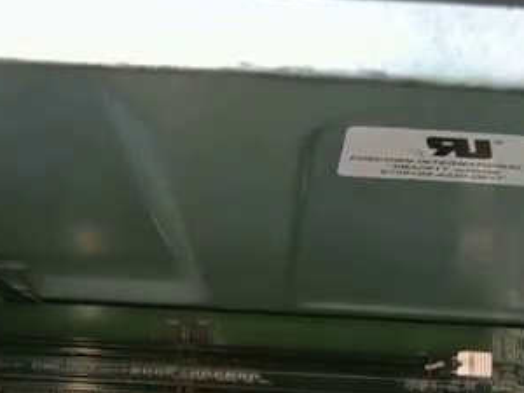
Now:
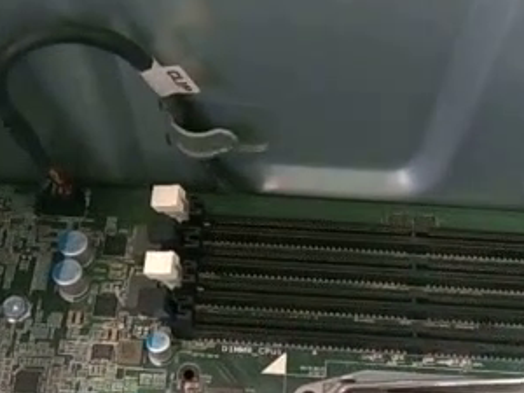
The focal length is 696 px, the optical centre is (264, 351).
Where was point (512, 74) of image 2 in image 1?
[224, 256]
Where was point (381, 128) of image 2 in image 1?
[126, 268]
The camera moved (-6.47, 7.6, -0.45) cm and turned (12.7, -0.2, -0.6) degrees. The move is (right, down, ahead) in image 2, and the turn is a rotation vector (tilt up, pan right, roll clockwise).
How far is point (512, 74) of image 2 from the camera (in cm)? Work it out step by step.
In image 1: (224, 256)
Lens distortion: small
Corrected for the turn = (224, 256) rotated by (-12.7, 0.2, 0.6) degrees = (227, 411)
Shift in y = 411 − 74 = 337 px
Pixels from centre = 411 − 351 = 60 px
Depth = (focal length × move down − pixels from centre × move ahead) / shift = (696 × 7.6 − 60 × (-0.45)) / 337 = (5289.6 − (-27)) / 337 = 5316.6 / 337 = 15.8 cm
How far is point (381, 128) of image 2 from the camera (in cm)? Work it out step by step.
In image 1: (126, 268)
Lens distortion: small
Corrected for the turn = (126, 268) rotated by (-12.7, 0.2, 0.6) degrees = (129, 421)
Shift in y = 421 − 128 = 293 px
Pixels from centre = 421 − 351 = 70 px
Depth = (focal length × move down − pixels from centre × move ahead) / shift = (696 × 7.6 − 70 × (-0.45)) / 293 = (5289.6 − (-31.5)) / 293 = 5321.1 / 293 = 18.2 cm
